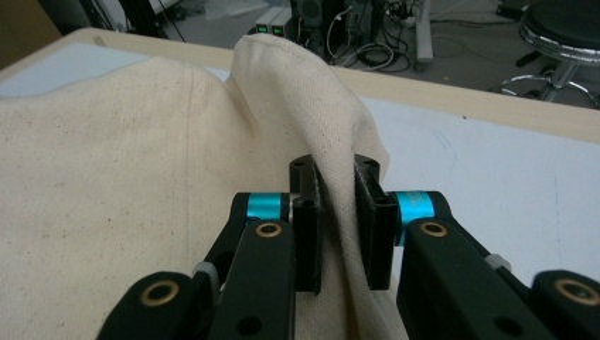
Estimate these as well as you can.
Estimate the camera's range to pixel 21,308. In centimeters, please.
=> 17.8 centimeters.
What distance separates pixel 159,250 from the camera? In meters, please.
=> 0.197 meters.
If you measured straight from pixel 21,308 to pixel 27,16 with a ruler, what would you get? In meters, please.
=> 1.817 meters.
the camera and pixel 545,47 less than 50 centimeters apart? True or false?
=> False.
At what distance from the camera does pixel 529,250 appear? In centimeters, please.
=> 19.8 centimeters.
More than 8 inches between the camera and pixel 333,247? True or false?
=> False.
